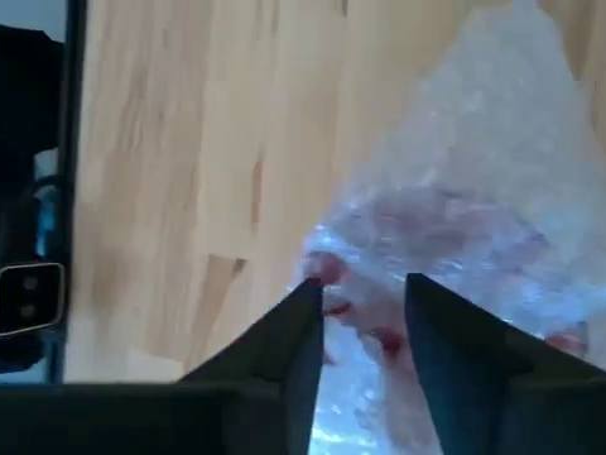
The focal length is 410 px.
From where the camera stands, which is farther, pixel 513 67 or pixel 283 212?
pixel 283 212

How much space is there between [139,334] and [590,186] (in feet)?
0.96

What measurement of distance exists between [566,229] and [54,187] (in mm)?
326

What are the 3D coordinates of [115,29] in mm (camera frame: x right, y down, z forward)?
(-131, -138, 294)

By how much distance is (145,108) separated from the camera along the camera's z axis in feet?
0.94

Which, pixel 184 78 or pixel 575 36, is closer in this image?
pixel 575 36

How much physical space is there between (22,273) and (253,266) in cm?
14.9

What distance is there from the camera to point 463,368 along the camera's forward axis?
6.9 cm

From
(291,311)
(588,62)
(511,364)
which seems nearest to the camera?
(511,364)

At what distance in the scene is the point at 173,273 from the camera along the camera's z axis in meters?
0.28

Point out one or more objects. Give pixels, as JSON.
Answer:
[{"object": "wrap", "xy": [495, 240]}]

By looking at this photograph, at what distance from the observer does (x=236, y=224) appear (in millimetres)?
265

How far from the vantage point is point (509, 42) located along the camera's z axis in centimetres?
21.1

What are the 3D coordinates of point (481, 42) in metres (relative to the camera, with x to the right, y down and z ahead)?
(0.097, -0.101, 0.216)

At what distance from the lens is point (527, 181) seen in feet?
0.69

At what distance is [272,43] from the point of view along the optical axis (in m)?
0.26

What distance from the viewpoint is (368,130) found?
0.24 meters

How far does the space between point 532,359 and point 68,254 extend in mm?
316
